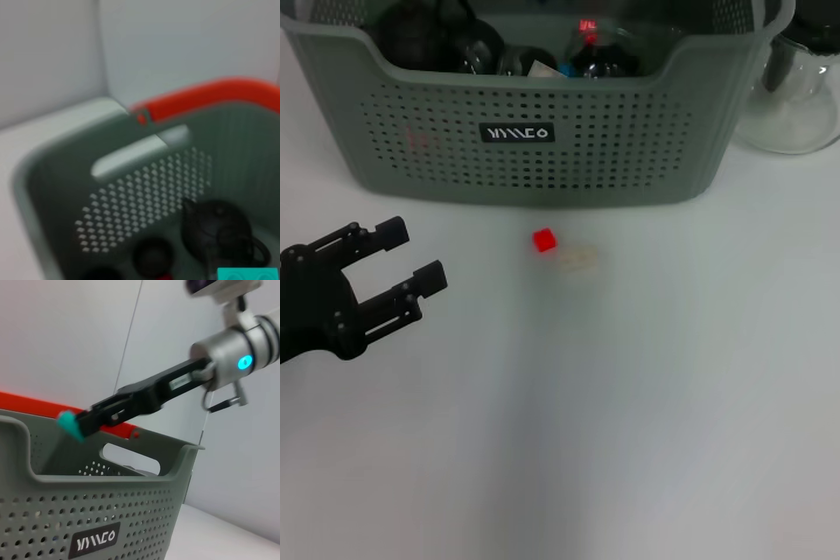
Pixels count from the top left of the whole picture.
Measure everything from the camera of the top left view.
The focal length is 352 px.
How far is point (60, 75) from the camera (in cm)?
66.5
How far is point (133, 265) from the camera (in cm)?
39.9
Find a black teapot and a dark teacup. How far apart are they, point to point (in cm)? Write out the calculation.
Black teapot: pixel (219, 227), depth ≈ 37.8 cm
Dark teacup: pixel (152, 256), depth ≈ 40.3 cm
Difference in the image plane ≈ 8.1 cm
Depth difference = 40.3 − 37.8 = 2.5 cm
Straight-line distance = √(difference in the image plane² + depth difference²) = √(8.1² + 2.5²) = 8.5 cm
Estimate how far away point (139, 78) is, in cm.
60.2
